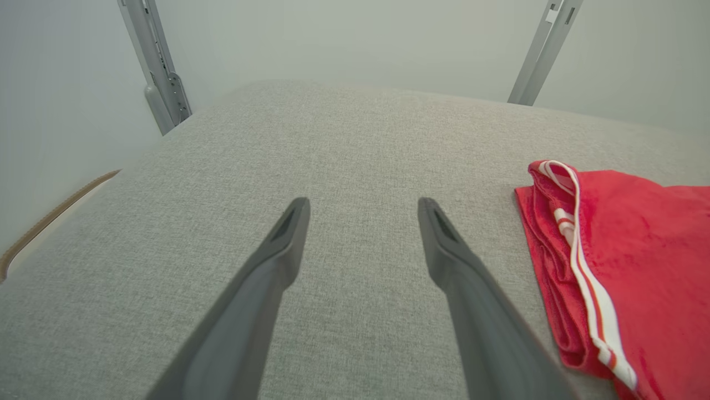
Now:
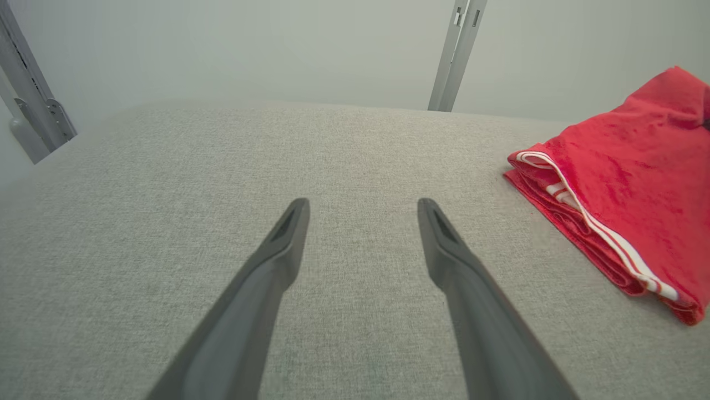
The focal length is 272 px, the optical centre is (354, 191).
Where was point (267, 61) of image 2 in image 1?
[357, 50]
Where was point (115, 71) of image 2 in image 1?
[226, 52]
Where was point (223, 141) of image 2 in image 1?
[337, 113]
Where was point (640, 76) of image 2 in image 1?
out of view
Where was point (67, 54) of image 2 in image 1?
[190, 34]
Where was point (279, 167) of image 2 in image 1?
[387, 137]
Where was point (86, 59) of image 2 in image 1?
[205, 40]
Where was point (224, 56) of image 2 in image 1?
[320, 43]
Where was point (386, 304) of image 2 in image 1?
[487, 249]
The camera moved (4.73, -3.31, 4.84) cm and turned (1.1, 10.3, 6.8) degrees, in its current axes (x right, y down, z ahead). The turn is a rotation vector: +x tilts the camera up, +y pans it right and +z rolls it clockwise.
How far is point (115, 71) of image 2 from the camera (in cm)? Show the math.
In image 1: (226, 52)
Lens distortion: too large to triangulate
Estimated depth ~ 61.6 cm
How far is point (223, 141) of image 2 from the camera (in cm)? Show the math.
In image 1: (337, 113)
Lens distortion: small
With the camera's turn undone = (337, 113) rotated by (-1.1, -10.3, -6.8) degrees = (278, 122)
Disparity in x = 278 - 223 = 55 px
Pixels from centre = 278 - 354 = -76 px
Depth = (focal length * move right - pixels from centre * move ahead) / disparity = (272 * 4.73 - (-76) * 4.84) / 55 = (1286.56 - (-367.84)) / 55 = 1654.4 / 55 = 30.1 cm
